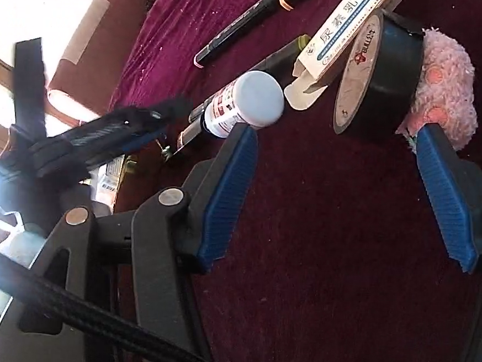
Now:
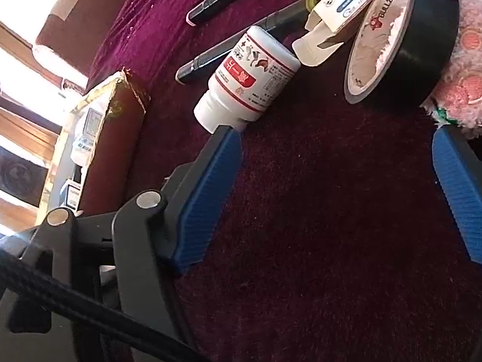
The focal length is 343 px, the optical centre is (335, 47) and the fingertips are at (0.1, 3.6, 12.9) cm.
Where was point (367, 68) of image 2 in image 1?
[353, 99]
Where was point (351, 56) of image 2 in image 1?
[340, 89]
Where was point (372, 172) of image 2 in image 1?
[366, 193]
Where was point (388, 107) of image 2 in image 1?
[371, 136]
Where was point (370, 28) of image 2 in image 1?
[355, 63]
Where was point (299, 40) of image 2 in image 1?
[290, 85]
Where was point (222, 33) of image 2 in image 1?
[228, 73]
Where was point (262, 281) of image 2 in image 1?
[279, 295]
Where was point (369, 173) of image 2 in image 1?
[363, 194]
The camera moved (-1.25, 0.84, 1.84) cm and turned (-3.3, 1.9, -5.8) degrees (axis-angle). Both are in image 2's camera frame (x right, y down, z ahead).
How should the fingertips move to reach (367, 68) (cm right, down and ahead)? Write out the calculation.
In image 1: (353, 99)
Lens distortion: small
Corrected for the turn = (353, 99) rotated by (3.3, -1.9, 5.8) degrees = (337, 80)
Parallax in x = 337 - 367 = -30 px
Pixels from centre = 337 - 335 = 2 px
Depth = (focal length * move right - pixels from centre * move ahead) / parallax = (343 * (-1.25) - 2 * 1.84) / (-30) = (-428.75 - 3.68) / (-30) = -432.43 / (-30) = 14.4 cm
Right of the camera = (x - centre x) * depth / focal length = (367 - 335) * 14.4 / 343 = 1.3 cm
Down from the camera = (y - centre y) * depth / focal length = (68 - 47) * 14.4 / 343 = 0.9 cm
From the fingertips = (right, down, depth) - fingertips = (1.3, 0.9, 14.4) - (0.1, 3.6, 12.9) = (1.2, -2.7, 1.5) cm
Between the fingers? no
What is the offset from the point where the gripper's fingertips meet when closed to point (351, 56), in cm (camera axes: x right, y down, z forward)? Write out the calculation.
In image 1: (340, 89)
Lens distortion: small
Corrected for the turn = (340, 89) rotated by (3.3, -1.9, 5.8) degrees = (325, 69)
Parallax in x = 325 - 351 = -26 px
Pixels from centre = 325 - 335 = -10 px
Depth = (focal length * move right - pixels from centre * move ahead) / parallax = (343 * (-1.25) - (-10) * 1.84) / (-26) = (-428.75 - (-18.4)) / (-26) = -410.35 / (-26) = 15.8 cm
Right of the camera = (x - centre x) * depth / focal length = (351 - 335) * 15.8 / 343 = 0.7 cm
Down from the camera = (y - centre y) * depth / focal length = (56 - 47) * 15.8 / 343 = 0.4 cm
From the fingertips = (right, down, depth) - fingertips = (0.7, 0.4, 15.8) - (0.1, 3.6, 12.9) = (0.6, -3.2, 2.9) cm
Between the fingers? no
